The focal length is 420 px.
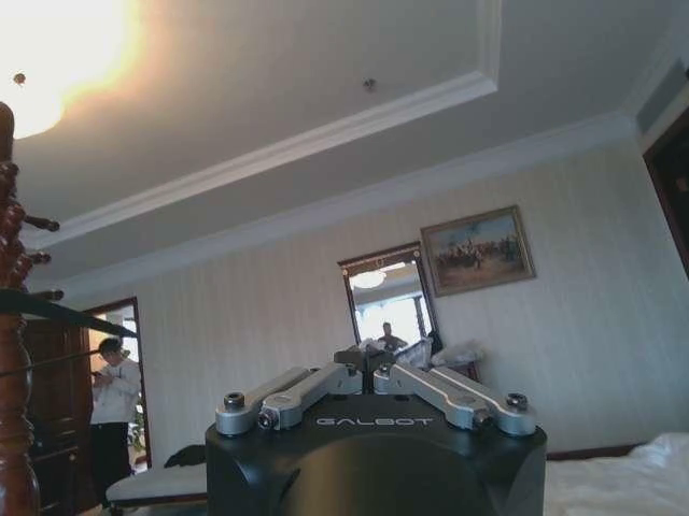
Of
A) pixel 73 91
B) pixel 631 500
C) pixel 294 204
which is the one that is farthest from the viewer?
pixel 294 204

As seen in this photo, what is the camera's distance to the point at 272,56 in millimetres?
2164

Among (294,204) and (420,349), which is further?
(294,204)

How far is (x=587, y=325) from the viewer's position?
10.395 feet

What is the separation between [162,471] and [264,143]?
294.4cm

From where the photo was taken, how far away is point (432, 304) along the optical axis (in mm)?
3536

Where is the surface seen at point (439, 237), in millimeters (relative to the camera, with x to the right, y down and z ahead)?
(854, -217, 3620)

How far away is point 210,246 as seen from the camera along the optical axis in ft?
14.342

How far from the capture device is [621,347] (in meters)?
3.073

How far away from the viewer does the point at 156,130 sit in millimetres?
2593

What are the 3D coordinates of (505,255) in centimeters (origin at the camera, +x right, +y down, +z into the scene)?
(134.5, -5.7, 342.6)

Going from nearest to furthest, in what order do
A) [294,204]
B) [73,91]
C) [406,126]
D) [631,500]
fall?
[631,500] → [73,91] → [406,126] → [294,204]

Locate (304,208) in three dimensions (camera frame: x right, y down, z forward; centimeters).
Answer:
(-34.4, -51.8, 402.2)

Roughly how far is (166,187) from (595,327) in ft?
11.421

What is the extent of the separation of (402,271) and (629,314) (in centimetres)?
172.5

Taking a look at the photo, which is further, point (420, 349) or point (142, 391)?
point (142, 391)

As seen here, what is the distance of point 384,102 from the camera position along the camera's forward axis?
2776mm

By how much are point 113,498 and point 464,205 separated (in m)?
3.690

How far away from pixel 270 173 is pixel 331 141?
0.548 meters

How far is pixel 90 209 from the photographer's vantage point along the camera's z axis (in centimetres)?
348.2

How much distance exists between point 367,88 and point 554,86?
1254mm

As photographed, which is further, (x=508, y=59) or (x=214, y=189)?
(x=214, y=189)

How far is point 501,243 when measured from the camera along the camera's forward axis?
11.319 feet
